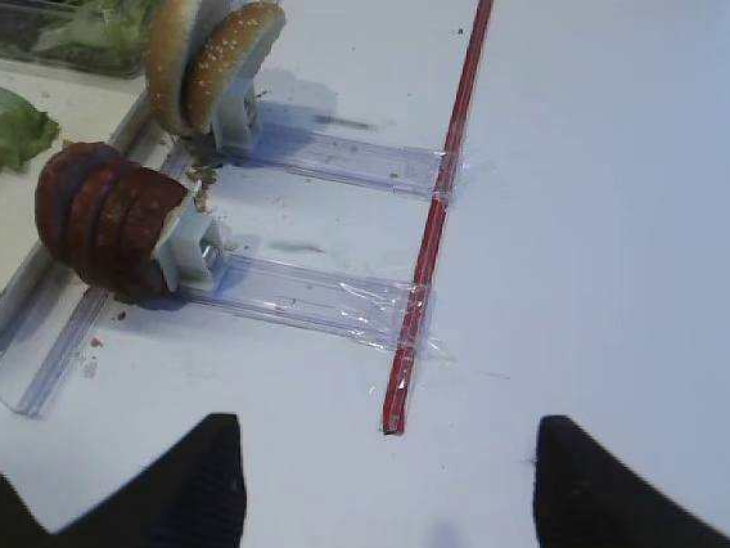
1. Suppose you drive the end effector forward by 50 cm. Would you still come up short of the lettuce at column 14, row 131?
No
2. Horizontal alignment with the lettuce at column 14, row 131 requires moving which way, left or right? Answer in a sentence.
With respect to the fingers, the lettuce at column 14, row 131 is located on the left.
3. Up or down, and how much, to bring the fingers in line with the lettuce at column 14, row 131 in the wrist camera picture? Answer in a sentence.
In the wrist camera image, the vertical offset of the lettuce at column 14, row 131 from the gripper's pointing line is 2.3 cm up.
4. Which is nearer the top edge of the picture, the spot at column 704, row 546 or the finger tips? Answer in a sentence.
The finger tips are nearer the top of the picture than the spot at column 704, row 546.
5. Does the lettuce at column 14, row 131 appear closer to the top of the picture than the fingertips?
Yes.
